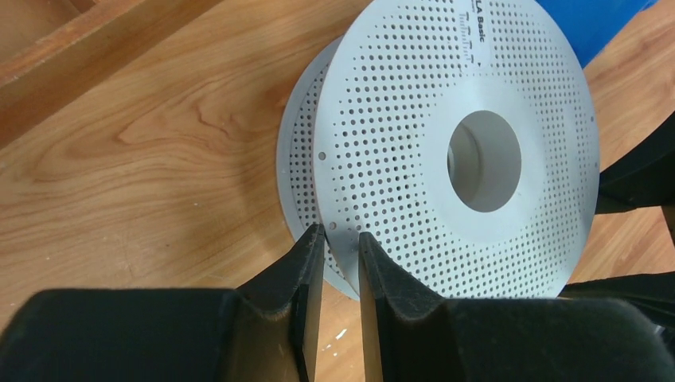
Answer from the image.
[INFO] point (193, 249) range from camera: 19 centimeters.
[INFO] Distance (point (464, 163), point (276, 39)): 14 centimeters.
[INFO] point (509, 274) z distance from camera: 19 centimeters.
